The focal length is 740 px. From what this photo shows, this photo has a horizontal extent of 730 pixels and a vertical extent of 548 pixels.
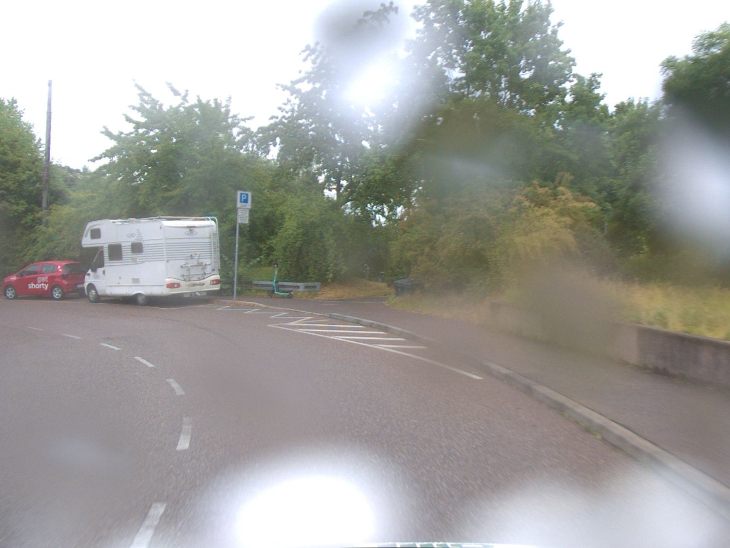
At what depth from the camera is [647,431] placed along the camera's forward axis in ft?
20.1

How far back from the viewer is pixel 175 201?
31.8 metres

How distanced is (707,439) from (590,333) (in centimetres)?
580

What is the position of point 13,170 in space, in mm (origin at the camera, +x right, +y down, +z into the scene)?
(-18319, -5149, 39258)

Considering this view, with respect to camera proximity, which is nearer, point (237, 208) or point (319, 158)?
point (237, 208)

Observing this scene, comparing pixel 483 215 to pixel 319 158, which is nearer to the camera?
pixel 483 215

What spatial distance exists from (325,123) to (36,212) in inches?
655

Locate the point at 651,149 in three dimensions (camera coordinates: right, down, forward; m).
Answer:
(11.47, -4.76, 28.99)

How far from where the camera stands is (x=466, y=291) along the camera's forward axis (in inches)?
839

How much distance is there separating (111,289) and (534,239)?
16.6m

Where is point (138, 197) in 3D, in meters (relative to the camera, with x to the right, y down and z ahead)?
(-9.71, -3.12, 32.07)

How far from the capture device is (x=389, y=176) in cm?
2459

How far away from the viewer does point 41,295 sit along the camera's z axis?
3048 centimetres

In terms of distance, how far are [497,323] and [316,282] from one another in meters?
12.3

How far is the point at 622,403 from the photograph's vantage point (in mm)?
7456

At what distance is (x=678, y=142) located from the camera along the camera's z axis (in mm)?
27076

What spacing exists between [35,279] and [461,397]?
2624cm

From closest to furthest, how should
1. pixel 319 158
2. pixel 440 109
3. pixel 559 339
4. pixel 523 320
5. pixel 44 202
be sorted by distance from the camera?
pixel 559 339 → pixel 523 320 → pixel 440 109 → pixel 319 158 → pixel 44 202

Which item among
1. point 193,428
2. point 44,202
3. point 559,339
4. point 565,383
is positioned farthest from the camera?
point 44,202

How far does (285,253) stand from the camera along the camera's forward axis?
92.6ft

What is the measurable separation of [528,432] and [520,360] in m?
3.99

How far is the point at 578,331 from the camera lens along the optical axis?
12.0m

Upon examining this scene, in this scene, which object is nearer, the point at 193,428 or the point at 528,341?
the point at 193,428
